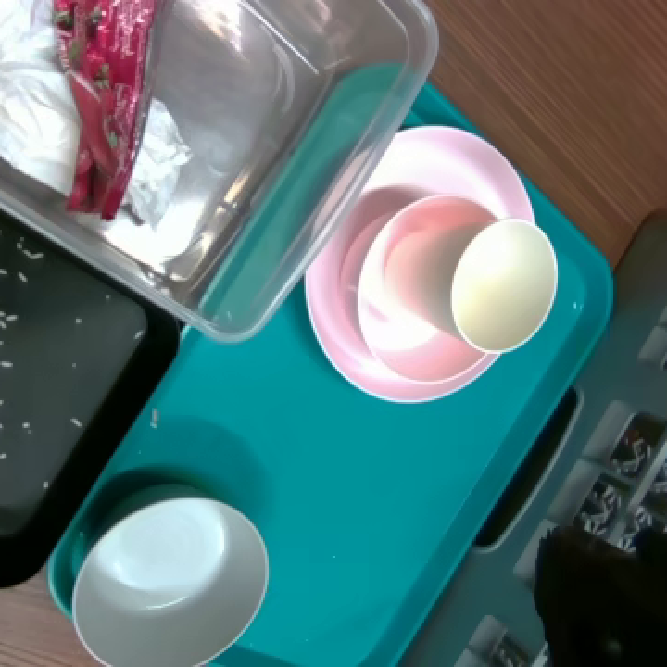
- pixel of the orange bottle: No orange bottle in view.
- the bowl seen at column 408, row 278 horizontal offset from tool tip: Right by 9.6 centimeters.
